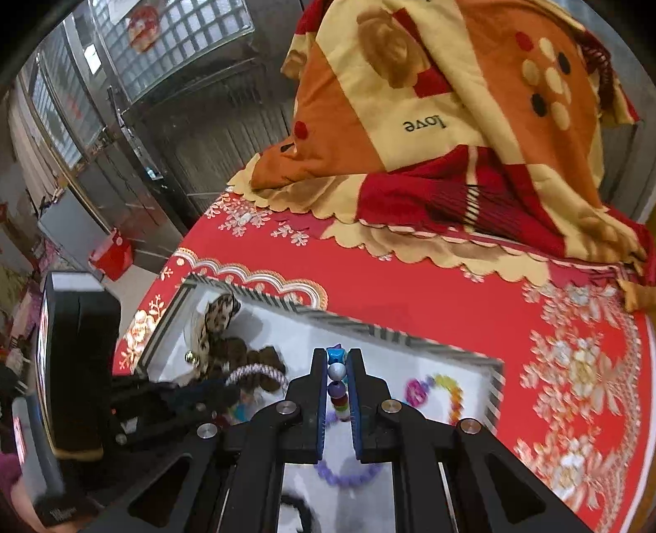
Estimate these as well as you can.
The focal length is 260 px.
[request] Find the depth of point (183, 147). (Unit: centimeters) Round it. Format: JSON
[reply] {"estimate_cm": 75}
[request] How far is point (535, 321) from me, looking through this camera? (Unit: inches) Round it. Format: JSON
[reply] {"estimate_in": 8}
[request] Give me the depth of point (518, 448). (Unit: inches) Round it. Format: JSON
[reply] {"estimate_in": 5}
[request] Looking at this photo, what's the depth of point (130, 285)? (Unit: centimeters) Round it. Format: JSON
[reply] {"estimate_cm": 166}
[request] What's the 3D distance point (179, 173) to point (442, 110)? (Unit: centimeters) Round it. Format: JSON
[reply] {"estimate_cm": 99}
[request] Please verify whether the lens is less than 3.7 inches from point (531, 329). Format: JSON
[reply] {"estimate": false}
